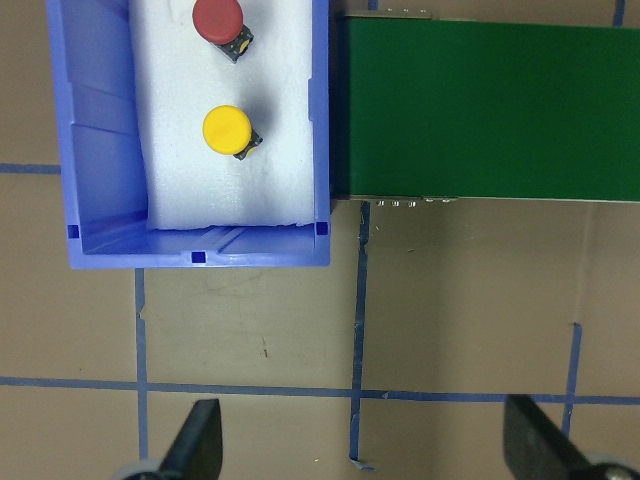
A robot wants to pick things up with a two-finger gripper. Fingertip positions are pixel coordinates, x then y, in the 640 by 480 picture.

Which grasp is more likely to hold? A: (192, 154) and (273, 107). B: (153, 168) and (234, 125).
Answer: A

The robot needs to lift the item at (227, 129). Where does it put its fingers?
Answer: [[222, 166], [247, 99]]

